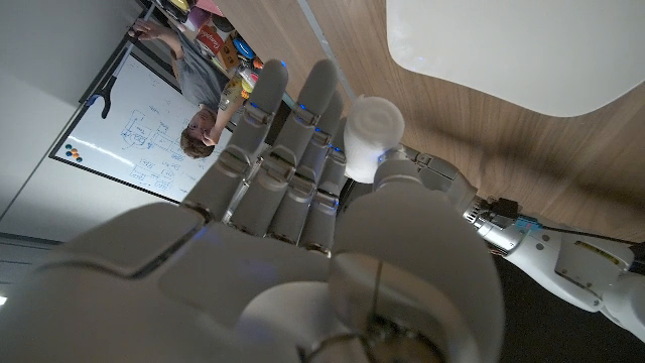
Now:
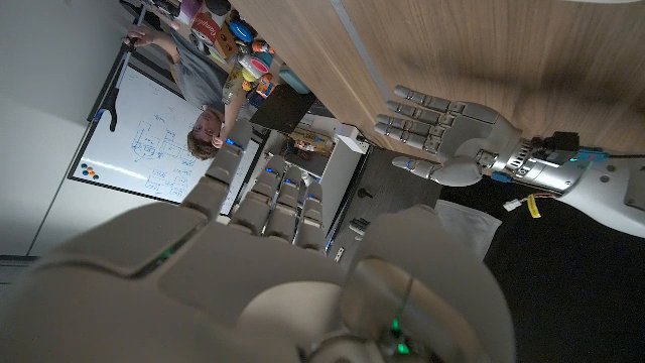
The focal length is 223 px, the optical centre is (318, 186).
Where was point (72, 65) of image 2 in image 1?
[71, 44]
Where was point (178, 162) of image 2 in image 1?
[168, 156]
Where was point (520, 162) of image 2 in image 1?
[473, 219]
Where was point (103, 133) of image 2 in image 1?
[93, 119]
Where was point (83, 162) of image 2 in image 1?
[67, 143]
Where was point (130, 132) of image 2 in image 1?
[122, 120]
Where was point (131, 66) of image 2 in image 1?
[133, 55]
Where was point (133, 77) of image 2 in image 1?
[133, 66]
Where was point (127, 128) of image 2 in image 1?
[119, 116]
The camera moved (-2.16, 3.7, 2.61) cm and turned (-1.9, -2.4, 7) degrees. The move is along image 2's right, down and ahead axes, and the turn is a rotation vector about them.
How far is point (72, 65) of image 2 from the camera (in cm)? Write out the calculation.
Match in image 1: (71, 44)
Lens distortion: small, but non-square pixels can throw off triangulation
Depth ≈ 146.1 cm
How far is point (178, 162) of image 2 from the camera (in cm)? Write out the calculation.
Match in image 1: (168, 156)
Lens distortion: small
Without the rotation = (168, 156) rotated by (1.9, 2.4, -7) degrees = (178, 167)
Parallax in y = 167 - 162 = 5 px, too small to triangulate
Depth ≈ 180.7 cm
